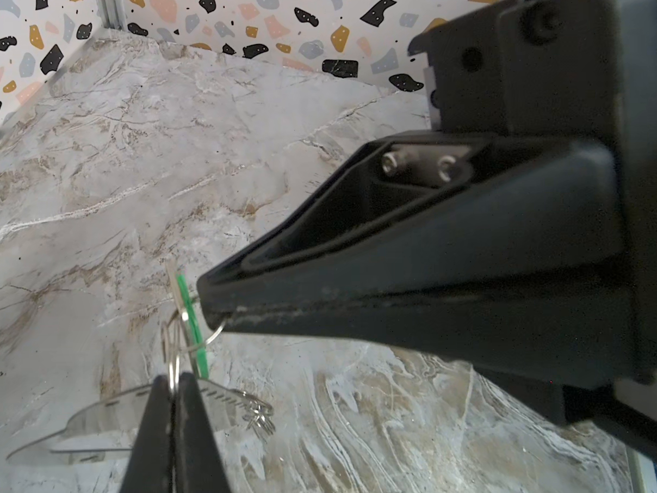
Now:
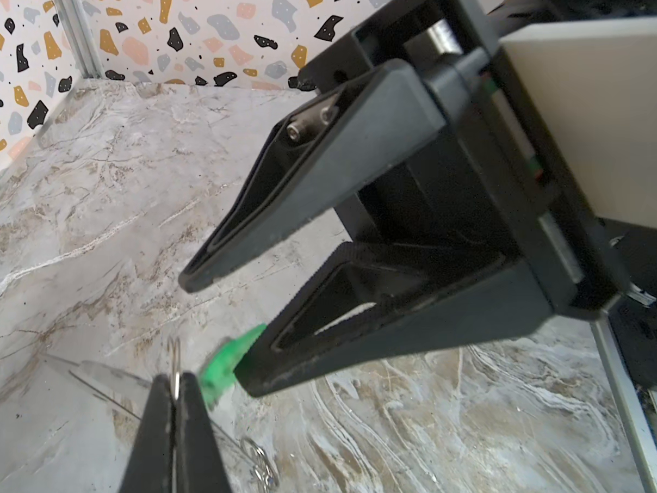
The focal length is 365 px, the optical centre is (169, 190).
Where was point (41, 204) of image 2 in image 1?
[46, 156]
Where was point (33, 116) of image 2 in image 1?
[47, 61]
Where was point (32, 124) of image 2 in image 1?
[45, 69]
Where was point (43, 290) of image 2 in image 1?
[40, 247]
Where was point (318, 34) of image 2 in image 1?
[365, 17]
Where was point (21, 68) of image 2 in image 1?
[39, 6]
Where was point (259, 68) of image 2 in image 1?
[294, 45]
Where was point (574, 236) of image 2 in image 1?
moved
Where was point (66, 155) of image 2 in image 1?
[77, 108]
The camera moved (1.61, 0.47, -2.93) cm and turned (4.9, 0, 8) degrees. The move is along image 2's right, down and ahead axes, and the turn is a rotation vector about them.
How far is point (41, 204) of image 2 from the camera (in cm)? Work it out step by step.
Same point in image 1: (46, 156)
Lens distortion: small
Corrected for the turn = (46, 156) rotated by (-4.9, 0, -8) degrees = (45, 205)
Disparity in x = 45 - 41 = 4 px, too small to triangulate
Estimated depth ≈ 54.1 cm
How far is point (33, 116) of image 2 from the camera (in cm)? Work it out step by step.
Same point in image 1: (47, 61)
Lens distortion: small, but non-square pixels can throw off triangulation
Estimated depth ≈ 68.4 cm
